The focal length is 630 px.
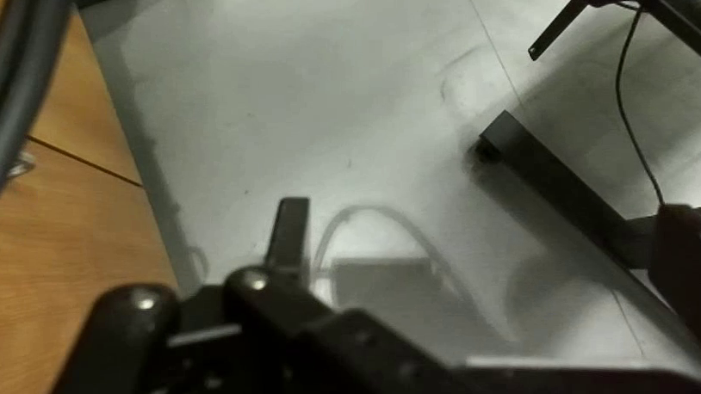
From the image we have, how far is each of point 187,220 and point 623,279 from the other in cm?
78.7

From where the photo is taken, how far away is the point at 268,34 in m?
1.200

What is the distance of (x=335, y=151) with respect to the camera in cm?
116.7

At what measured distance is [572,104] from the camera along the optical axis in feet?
3.827

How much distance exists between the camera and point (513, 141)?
3.520ft

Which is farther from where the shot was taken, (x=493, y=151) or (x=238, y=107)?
(x=238, y=107)

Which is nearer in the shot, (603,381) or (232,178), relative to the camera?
(603,381)

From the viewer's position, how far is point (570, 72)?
117.4 cm

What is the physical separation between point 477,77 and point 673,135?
37.8 centimetres

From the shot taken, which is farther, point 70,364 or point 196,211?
point 196,211

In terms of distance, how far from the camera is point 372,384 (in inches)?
3.32

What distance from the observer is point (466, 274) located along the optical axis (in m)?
1.130

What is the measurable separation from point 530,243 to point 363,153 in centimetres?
34.3

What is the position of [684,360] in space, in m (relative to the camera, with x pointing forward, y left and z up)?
(1.103, -0.581, -0.283)

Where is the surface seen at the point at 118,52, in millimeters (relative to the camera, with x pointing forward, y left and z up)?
(1204, 442, 276)

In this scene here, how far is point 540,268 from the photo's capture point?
1130 millimetres

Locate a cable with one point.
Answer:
(8, 88)

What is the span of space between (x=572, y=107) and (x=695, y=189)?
0.265m
